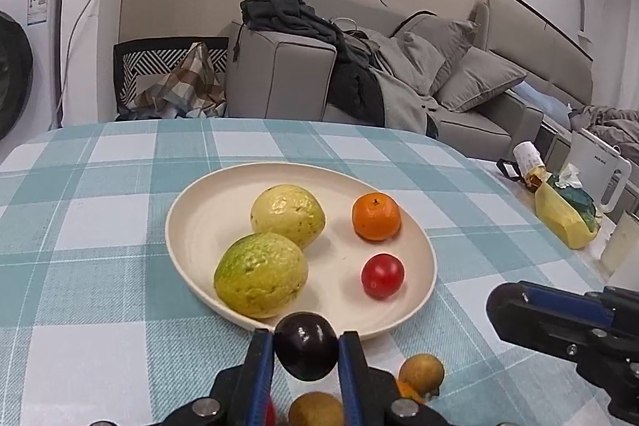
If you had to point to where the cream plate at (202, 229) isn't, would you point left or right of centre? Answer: Right
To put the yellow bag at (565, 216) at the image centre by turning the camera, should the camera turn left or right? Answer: Right
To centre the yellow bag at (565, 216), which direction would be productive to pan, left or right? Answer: Right
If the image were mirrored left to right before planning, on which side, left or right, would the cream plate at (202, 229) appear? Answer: Right
